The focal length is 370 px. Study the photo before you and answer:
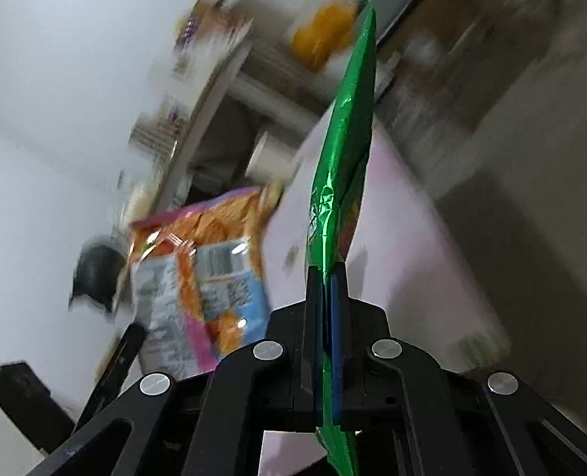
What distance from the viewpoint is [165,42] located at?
6.363ft

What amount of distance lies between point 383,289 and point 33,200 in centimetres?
275.6

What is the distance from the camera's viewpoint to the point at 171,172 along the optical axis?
3.299ft

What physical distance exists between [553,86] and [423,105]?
1.954ft

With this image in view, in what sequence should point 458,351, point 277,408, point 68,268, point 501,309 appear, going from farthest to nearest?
point 68,268 > point 501,309 > point 458,351 > point 277,408

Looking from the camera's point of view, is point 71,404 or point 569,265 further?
point 71,404

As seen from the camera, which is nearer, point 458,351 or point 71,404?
point 458,351

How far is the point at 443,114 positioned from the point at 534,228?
60.1 cm

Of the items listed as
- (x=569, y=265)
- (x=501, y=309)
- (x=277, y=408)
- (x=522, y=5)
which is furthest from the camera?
(x=522, y=5)

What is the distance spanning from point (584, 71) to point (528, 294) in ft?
1.833

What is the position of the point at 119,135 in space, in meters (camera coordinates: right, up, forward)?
(-1.283, 0.704, 2.386)

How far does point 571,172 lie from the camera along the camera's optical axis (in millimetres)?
613

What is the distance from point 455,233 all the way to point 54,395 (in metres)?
1.968

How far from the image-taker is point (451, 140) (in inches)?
40.91

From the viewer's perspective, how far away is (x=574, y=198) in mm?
596

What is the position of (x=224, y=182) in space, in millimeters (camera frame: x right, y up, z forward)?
(-425, 336, 2216)

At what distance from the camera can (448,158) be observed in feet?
3.378

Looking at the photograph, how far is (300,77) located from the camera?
1366 millimetres

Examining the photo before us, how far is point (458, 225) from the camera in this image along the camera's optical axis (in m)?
0.909

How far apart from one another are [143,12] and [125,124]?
81.8 centimetres

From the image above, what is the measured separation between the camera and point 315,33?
152.4 cm

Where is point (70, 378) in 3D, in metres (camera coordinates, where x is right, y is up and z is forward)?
(-1.202, -0.788, 1.607)

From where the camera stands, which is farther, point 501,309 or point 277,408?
point 501,309
